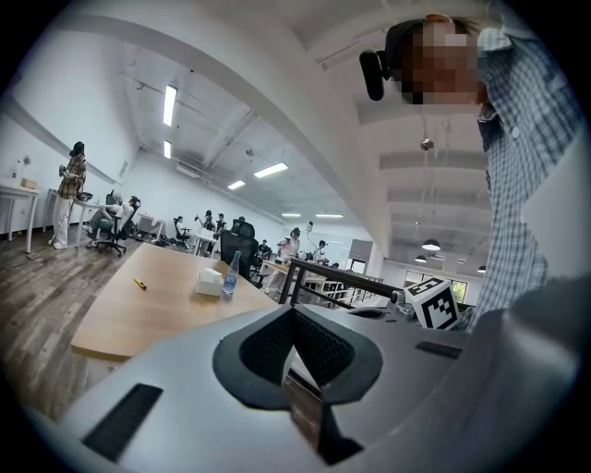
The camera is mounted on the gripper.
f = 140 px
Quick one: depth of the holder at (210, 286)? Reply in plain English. The holder at (210, 286) is at a depth of 0.570 m.
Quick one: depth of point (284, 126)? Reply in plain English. Point (284, 126) is at a depth of 1.082 m.
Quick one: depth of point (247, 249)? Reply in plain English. Point (247, 249) is at a depth of 1.388 m.
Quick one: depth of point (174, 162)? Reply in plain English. Point (174, 162) is at a depth of 4.016 m.
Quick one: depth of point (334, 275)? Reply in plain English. Point (334, 275) is at a depth of 1.059 m.
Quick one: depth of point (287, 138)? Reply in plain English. Point (287, 138) is at a depth of 1.224 m.
